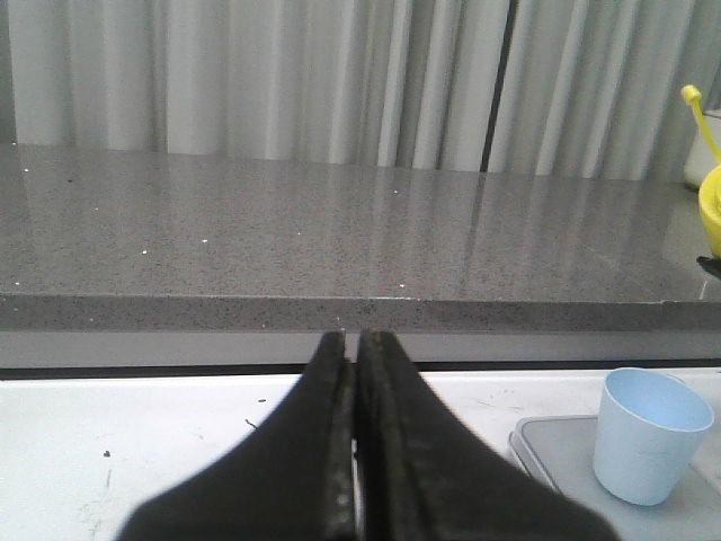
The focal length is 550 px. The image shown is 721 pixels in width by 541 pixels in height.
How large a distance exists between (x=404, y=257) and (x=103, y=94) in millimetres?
752

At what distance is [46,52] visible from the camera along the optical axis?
1.050m

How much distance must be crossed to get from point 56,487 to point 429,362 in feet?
1.263

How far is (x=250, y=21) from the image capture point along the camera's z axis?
3.587ft

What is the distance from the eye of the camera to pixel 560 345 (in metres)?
0.663

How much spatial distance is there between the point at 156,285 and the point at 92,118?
27.47 inches

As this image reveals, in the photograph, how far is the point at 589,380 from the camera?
0.658 m

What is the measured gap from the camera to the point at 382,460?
0.268 ft

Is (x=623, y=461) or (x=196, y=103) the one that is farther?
(x=196, y=103)

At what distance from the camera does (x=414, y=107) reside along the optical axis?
120.5 centimetres

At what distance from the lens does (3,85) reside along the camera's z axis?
3.513ft

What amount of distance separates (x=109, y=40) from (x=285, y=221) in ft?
1.837

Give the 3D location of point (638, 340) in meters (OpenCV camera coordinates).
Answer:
(0.338, 0.116, 0.680)

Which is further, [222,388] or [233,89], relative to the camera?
[233,89]

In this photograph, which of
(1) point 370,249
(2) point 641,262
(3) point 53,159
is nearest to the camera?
(1) point 370,249

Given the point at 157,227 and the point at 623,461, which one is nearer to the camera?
the point at 623,461

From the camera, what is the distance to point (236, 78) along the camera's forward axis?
1.133 metres

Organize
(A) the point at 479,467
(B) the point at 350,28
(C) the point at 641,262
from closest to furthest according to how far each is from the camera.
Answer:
(A) the point at 479,467, (C) the point at 641,262, (B) the point at 350,28

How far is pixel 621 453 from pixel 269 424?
0.416 m

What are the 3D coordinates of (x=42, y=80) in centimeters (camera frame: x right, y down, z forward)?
(-61.1, -31.5, 106.6)

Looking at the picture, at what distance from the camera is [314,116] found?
3.873 ft

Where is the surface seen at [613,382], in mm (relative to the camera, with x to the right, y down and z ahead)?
(198, 108, 438)

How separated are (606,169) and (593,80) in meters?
0.223
